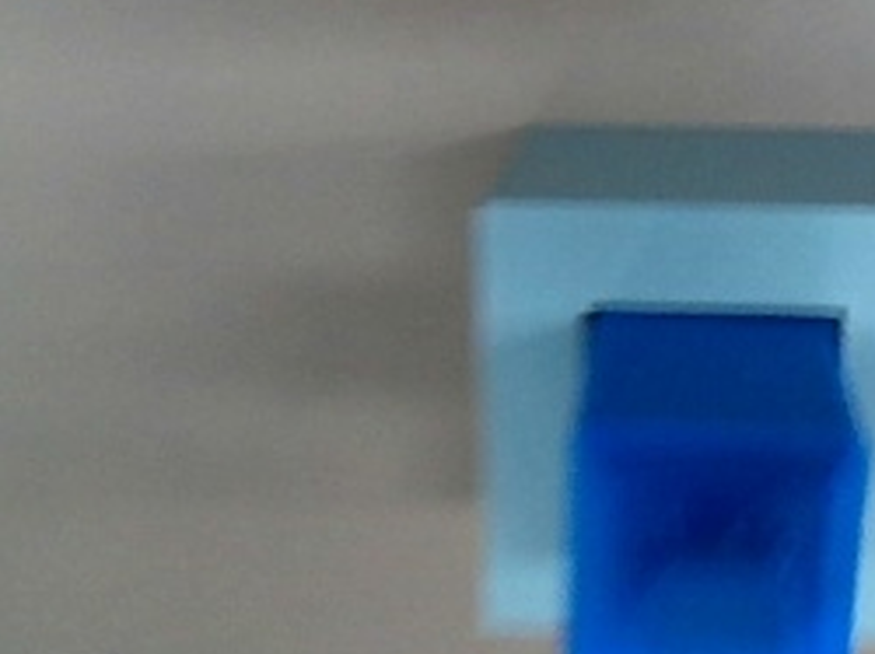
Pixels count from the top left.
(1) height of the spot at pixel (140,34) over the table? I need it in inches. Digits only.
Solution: 0.0
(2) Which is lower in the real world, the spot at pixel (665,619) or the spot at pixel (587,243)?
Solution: spot at pixel (587,243)
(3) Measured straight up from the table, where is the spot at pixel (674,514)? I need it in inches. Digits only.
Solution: 5.1
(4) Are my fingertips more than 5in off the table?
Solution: yes
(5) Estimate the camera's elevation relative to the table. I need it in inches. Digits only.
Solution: 12.8
